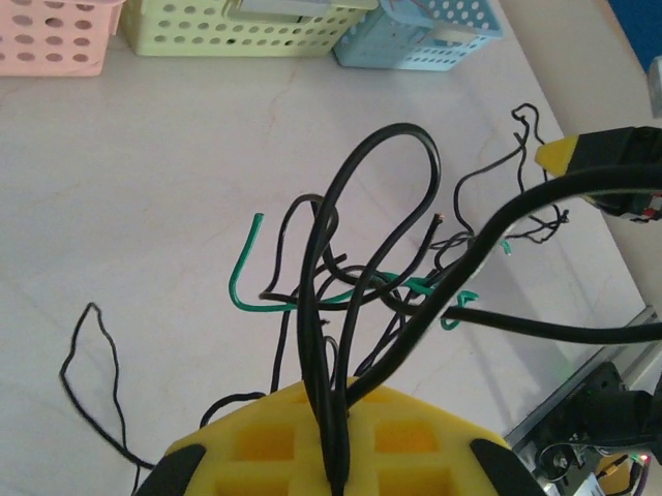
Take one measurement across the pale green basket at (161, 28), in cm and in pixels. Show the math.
Physical size ~ 19.3 cm
Edge pixels: (123, 28), (348, 28)
Size in pixels = 348 - 123 = 225 px
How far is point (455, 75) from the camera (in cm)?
55.1
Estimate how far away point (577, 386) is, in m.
0.461
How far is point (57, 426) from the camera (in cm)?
21.5
